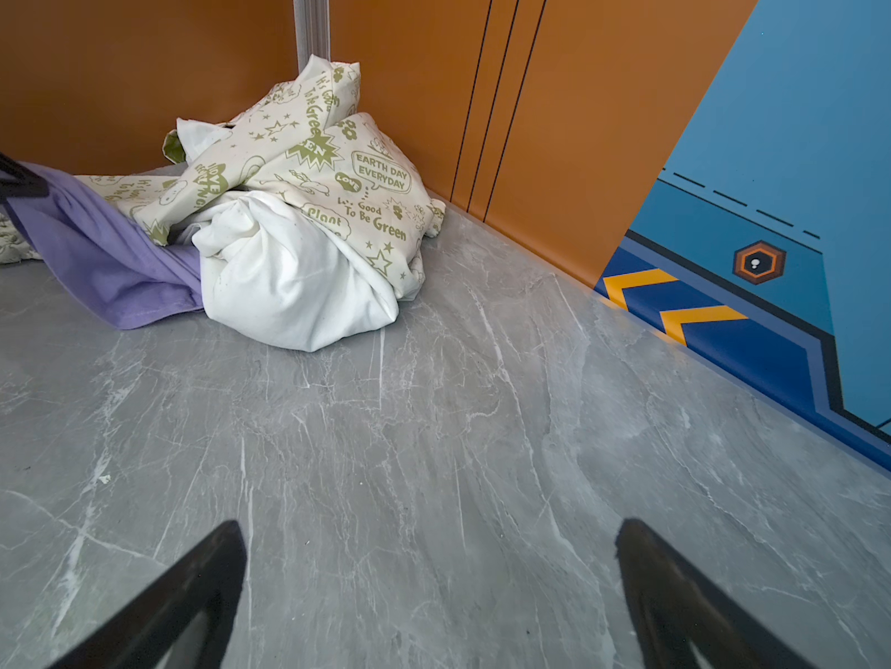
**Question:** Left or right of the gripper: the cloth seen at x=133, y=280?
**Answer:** Left.

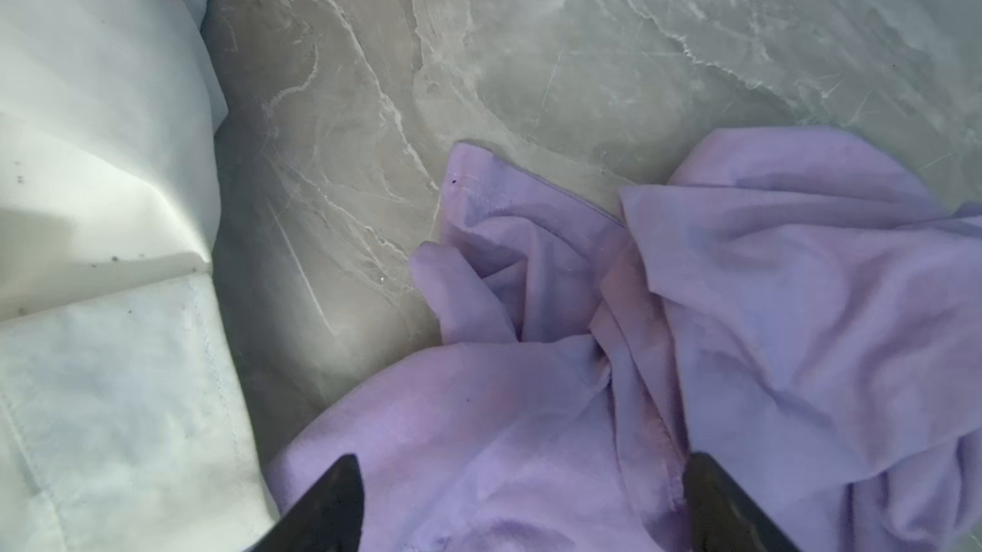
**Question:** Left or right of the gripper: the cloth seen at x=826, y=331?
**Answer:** Right.

